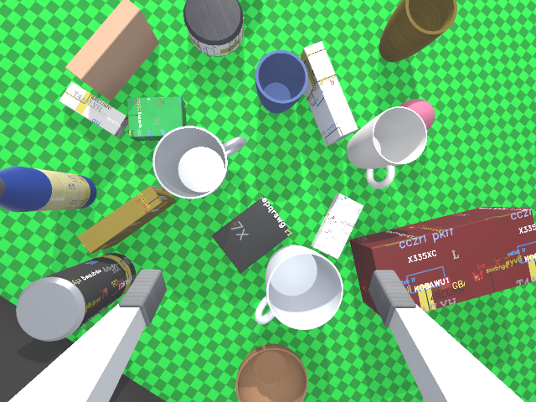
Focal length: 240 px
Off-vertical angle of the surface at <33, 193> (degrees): 24°
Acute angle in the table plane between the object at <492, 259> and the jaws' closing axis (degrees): 13°
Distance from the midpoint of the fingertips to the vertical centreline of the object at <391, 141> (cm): 21.4 centimetres
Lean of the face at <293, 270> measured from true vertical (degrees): 90°
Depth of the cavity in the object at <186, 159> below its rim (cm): 7.1 centimetres
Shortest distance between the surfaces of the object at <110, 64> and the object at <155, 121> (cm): 2.9 centimetres
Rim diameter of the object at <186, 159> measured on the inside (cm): 8.6 centimetres
